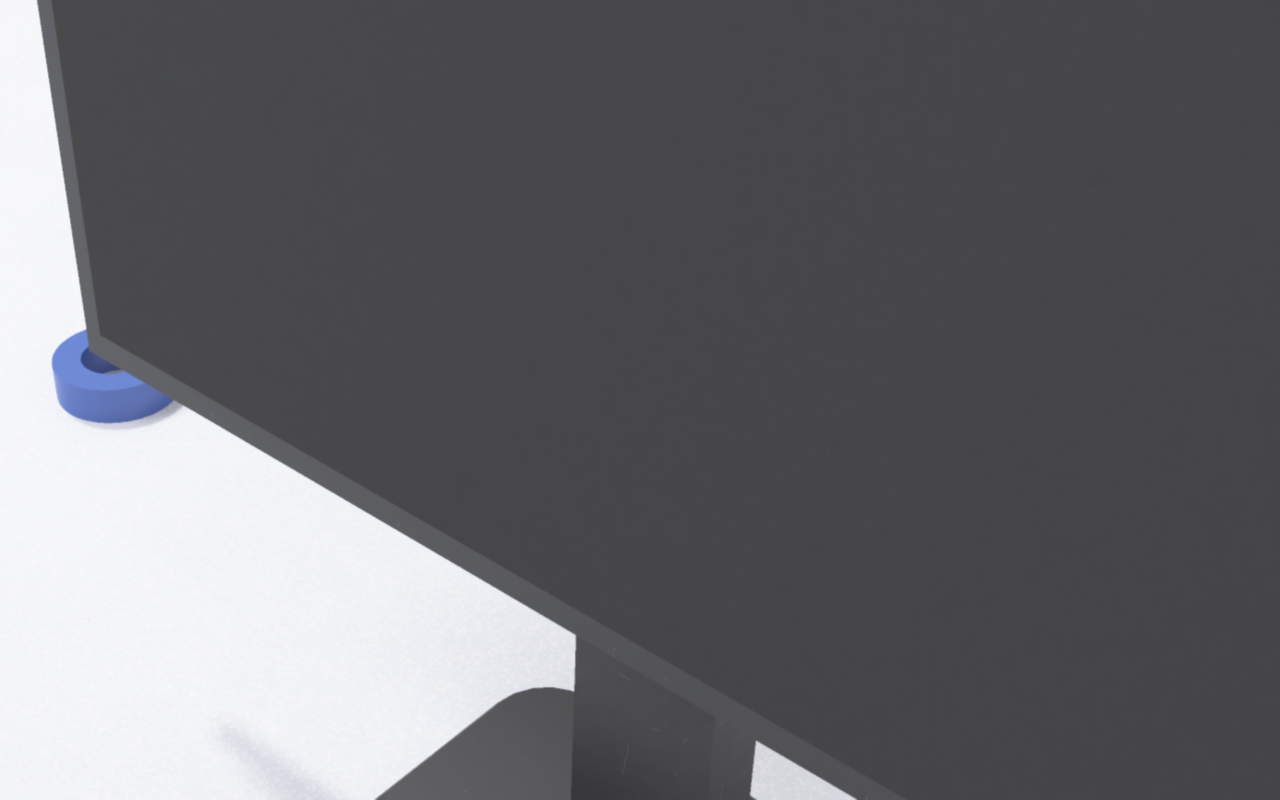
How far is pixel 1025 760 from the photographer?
47.7 centimetres

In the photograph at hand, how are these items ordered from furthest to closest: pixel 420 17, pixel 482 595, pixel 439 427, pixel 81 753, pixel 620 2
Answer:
pixel 482 595 > pixel 81 753 > pixel 439 427 > pixel 420 17 > pixel 620 2

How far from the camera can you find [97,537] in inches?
32.42

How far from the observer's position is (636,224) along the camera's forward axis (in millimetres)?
482

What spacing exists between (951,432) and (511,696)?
33.7 cm

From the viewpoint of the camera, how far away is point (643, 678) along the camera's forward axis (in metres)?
0.581

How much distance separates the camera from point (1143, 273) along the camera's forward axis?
1.290ft

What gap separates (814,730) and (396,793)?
0.742 feet

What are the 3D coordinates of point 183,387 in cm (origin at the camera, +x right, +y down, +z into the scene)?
(-16.1, -0.4, 66.2)

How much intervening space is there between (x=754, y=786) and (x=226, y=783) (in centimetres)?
20.0

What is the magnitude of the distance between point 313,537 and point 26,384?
0.623 feet

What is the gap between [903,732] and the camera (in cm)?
50.1

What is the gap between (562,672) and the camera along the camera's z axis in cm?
76.6

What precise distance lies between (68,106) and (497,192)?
19.7 cm

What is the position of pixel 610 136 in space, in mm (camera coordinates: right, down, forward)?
(-7, -66, 475)

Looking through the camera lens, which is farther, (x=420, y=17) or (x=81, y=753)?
(x=81, y=753)

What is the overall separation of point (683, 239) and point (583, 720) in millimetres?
201

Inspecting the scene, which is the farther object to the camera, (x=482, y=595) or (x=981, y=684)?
(x=482, y=595)

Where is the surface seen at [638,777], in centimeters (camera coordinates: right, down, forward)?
(0.0, 12.1, 60.5)

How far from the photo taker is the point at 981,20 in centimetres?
39.2

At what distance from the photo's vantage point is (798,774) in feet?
2.377

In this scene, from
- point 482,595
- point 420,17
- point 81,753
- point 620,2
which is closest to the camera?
point 620,2
